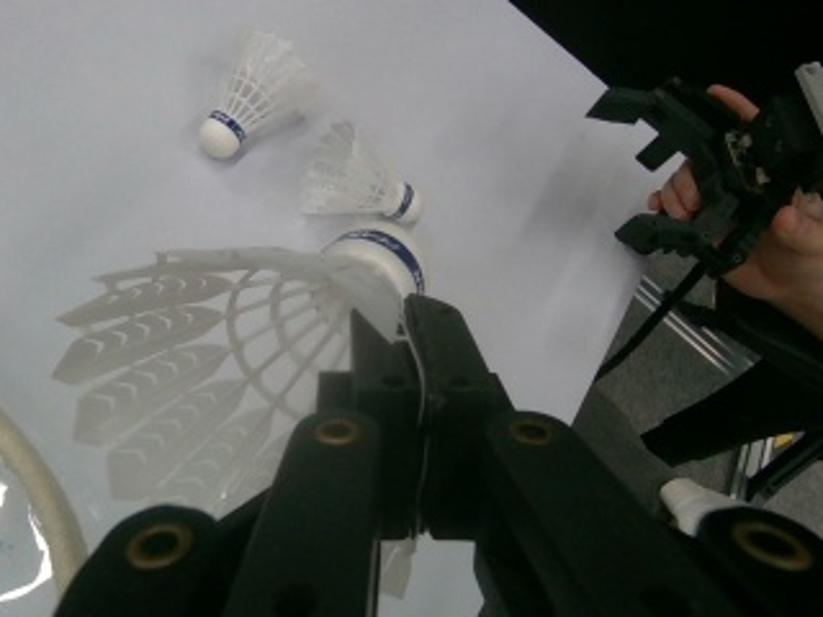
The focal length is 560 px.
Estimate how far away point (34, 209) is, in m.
0.31
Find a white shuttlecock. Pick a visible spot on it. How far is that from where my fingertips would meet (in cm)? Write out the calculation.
Where the fingertips would meet: pixel (393, 345), depth ≈ 11.4 cm
White shuttlecock: pixel (266, 91), depth ≈ 34.8 cm
Forward = object depth - fingertip depth = 34.8 - 11.4 = 23.4 cm
Right of the fingertips ≈ -5.9 cm
Down from the fingertips ≈ -14.3 cm
Distance = sqrt(forward^2 + right^2 + down^2) = sqrt(23.4^2 + (-5.9)^2 + (-14.3)^2) = 28.1 cm
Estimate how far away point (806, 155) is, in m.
0.33
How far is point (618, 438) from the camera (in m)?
0.54
